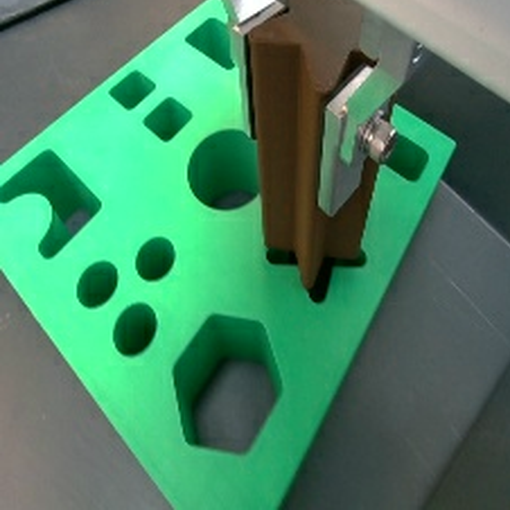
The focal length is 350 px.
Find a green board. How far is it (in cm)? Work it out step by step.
Pixel: (118, 238)
Opposite edges: (24, 151), (356, 348)
Span in the image = √((356 − 24)² + (348 − 151)²) = 386 px
Actual span ≈ 23.0 cm
Distance from the camera = focal length × actual span ÷ span in the image = 350 × 23.0 ÷ 386 = 20.9 cm
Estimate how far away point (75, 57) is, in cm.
35.6
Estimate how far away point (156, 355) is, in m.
0.174
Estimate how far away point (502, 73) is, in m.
0.065
